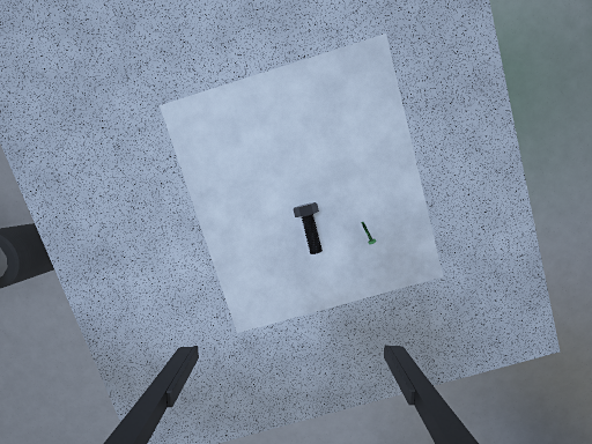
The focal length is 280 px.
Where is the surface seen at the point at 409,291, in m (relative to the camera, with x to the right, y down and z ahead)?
(0.177, 0.109, 0.441)

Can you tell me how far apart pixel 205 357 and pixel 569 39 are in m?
1.83

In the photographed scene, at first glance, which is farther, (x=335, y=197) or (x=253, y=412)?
(x=253, y=412)

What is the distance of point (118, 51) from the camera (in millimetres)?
399

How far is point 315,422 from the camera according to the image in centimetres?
147.9

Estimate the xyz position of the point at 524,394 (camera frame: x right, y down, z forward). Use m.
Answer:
(1.166, 0.883, 1.447)

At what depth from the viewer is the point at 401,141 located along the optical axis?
1.346ft

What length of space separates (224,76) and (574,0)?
1.68 metres

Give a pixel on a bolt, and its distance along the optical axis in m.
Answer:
[309, 226], 0.403 m

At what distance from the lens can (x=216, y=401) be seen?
0.47 m

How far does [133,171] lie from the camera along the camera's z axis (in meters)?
0.42

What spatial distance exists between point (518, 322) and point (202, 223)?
1.691 ft

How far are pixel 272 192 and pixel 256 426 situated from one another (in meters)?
0.39

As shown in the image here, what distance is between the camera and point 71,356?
1443mm

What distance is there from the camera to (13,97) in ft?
1.34

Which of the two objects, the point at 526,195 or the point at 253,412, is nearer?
the point at 526,195

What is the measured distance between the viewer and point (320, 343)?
0.45 metres

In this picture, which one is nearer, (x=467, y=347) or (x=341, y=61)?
(x=341, y=61)
